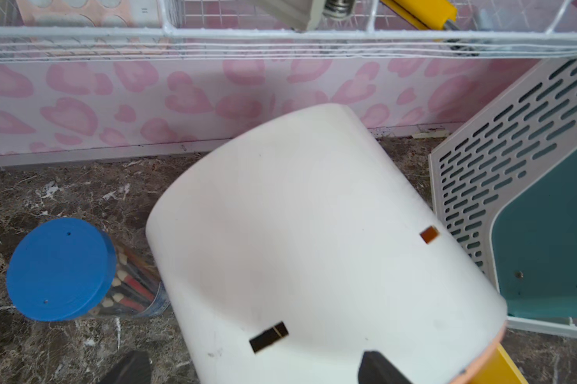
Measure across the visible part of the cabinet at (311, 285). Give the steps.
Physical size ≈ 17.7 cm
Edge pixels: (189, 352), (436, 217)
Size in the image = √((436 − 189)² + (352 − 217)²) = 281 px
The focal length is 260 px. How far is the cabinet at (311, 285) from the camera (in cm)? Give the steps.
Depth = focal length × physical size / size in the image = 260 × 17.7 / 281 = 16.4 cm
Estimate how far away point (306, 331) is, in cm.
13.8
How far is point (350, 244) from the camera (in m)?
0.152
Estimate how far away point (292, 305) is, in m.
0.143
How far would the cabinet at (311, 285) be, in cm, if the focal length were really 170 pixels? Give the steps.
Depth = focal length × physical size / size in the image = 170 × 17.7 / 281 = 10.7 cm
